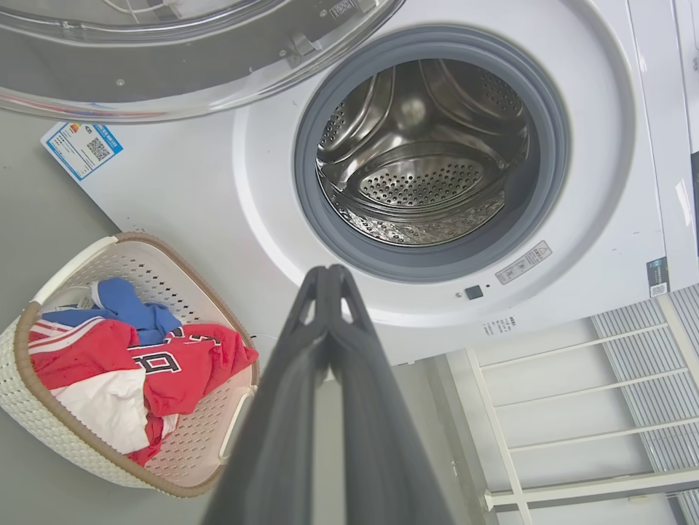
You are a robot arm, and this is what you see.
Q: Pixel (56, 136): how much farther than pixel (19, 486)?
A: 10.2 centimetres.
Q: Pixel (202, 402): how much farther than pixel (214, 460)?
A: 9.8 centimetres.
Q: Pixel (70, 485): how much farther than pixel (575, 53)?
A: 5.5 centimetres.
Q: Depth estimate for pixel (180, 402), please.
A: 45.9 centimetres.
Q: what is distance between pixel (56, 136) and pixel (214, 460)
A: 49.9 centimetres.
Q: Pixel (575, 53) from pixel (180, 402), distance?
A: 62.0 centimetres.
